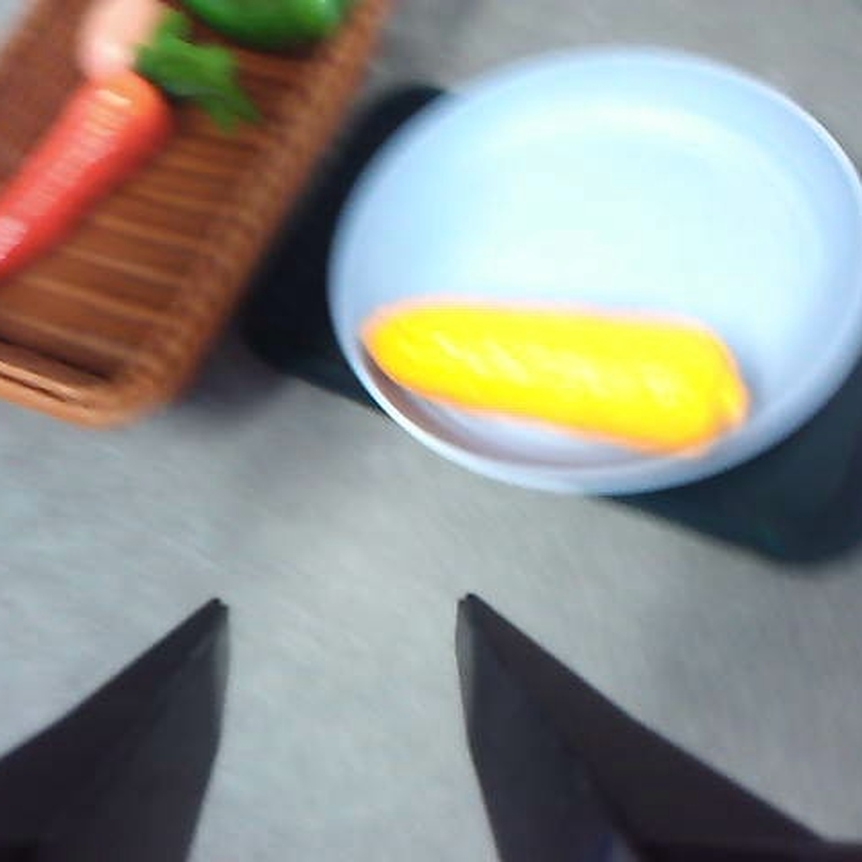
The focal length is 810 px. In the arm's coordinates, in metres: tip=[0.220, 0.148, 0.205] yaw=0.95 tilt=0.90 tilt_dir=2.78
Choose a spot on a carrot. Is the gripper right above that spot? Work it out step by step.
Carrot: at (58, 171)
Going straight down, the gripper lands at: (507, 757)
Gap right in the picture ≈ -0.181 m
Gap up in the picture ≈ 0.262 m
Picture right, in the arm's axes = (cos(yaw), sin(yaw)) = (cos(0.95), sin(0.95)) = (0.582, 0.813)
Picture up, in the arm's axes = (-sin(yaw), cos(yaw)) = (-0.813, 0.582)
Move = gap right × picture right + gap up × picture up = -0.181 × (0.582, 0.813) + 0.262 × (-0.813, 0.582) = (-0.318, 0.005) m
Target = tip + move = (0.220, 0.148) + (-0.318, 0.005) = (-0.098, 0.153) m
Distance to move = √((-0.318)² + 0.005²) = 0.318 m
Lined up (within 0.02 m)? 0.318 ≥ 0.02, so no
